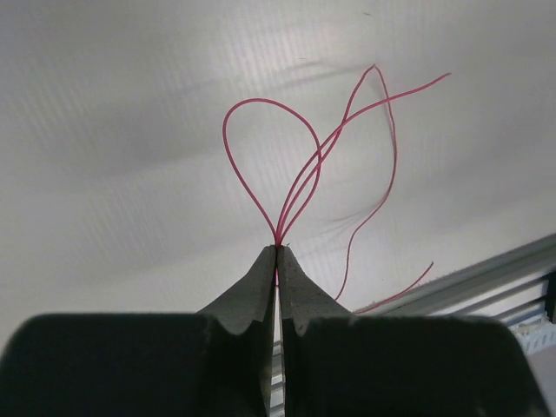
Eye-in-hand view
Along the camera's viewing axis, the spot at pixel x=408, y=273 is 0.300 m out.
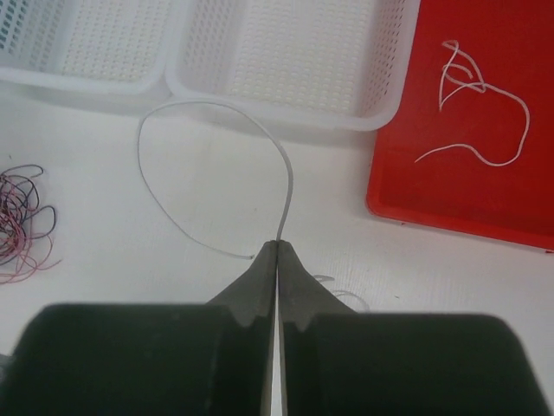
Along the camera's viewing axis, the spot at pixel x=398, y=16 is 0.391 m out.
